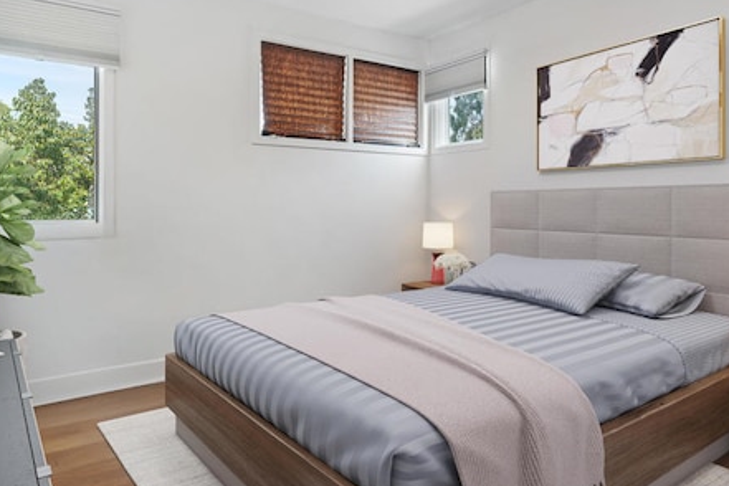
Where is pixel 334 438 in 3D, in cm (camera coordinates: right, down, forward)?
(-9, 58, 159)

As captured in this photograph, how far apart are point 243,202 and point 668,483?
9.78ft

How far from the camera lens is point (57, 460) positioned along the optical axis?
8.20 ft

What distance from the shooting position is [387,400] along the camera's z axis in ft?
5.33

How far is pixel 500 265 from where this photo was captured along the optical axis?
3.45 meters

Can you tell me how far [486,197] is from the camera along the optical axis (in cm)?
426

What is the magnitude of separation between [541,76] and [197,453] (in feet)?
10.7

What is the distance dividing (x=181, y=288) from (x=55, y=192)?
3.29 ft

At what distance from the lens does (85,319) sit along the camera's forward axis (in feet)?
10.8

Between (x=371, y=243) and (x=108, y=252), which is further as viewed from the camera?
(x=371, y=243)

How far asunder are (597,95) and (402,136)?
1749 mm

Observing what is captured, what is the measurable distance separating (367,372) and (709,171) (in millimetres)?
2401

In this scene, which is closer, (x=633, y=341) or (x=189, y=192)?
(x=633, y=341)

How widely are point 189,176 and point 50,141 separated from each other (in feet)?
2.83

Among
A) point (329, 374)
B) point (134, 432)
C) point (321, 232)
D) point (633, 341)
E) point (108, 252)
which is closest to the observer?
point (329, 374)

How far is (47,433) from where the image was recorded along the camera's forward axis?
9.08ft

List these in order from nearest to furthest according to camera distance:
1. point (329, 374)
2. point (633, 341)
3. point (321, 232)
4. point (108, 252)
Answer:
point (329, 374)
point (633, 341)
point (108, 252)
point (321, 232)

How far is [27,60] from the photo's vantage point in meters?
3.08

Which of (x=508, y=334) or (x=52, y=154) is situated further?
(x=52, y=154)

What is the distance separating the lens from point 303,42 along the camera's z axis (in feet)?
13.3

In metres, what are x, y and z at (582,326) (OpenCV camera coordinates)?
(1.04, 0.39, 2.55)

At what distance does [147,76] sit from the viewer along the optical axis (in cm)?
341

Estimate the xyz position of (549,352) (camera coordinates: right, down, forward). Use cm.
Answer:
(72, 43, 210)
